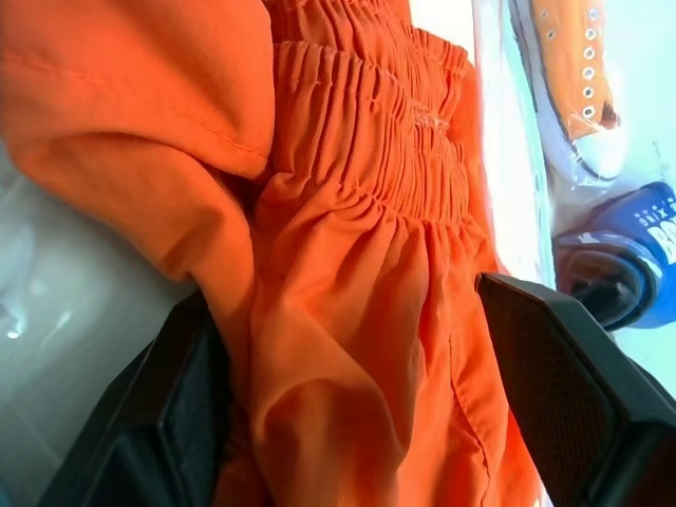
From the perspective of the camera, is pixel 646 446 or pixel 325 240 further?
pixel 325 240

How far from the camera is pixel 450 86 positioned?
15.9 cm

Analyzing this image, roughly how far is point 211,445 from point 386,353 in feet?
0.12

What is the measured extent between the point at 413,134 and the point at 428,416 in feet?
0.24

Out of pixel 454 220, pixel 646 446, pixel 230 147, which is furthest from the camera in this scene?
pixel 454 220

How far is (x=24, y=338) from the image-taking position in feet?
0.23

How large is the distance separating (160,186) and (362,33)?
6.4 cm

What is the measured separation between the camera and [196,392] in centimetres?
6.6

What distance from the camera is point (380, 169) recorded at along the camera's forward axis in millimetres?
97

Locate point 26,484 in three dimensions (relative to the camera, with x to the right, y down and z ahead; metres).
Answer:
(-0.050, 0.038, 0.068)

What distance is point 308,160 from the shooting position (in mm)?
87

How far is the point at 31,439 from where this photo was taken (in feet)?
0.23

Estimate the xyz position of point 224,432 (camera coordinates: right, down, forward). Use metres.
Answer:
(-0.020, 0.033, 0.077)

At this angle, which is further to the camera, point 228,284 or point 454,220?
point 454,220

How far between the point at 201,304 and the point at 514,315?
2.48 inches

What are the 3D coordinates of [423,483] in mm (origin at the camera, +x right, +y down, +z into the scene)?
(23, 57, 103)

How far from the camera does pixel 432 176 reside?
0.12m

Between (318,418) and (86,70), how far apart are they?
6.5cm

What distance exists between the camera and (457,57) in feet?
0.53

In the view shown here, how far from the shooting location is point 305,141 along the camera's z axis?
0.288 feet

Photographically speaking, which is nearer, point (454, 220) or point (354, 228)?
point (354, 228)

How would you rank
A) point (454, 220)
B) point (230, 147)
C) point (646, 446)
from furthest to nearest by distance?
1. point (454, 220)
2. point (230, 147)
3. point (646, 446)
